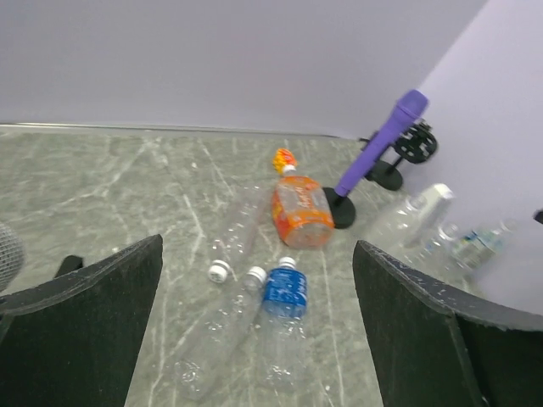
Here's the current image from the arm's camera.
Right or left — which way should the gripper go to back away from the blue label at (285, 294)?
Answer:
left
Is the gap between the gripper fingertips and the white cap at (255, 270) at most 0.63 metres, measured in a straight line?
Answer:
yes
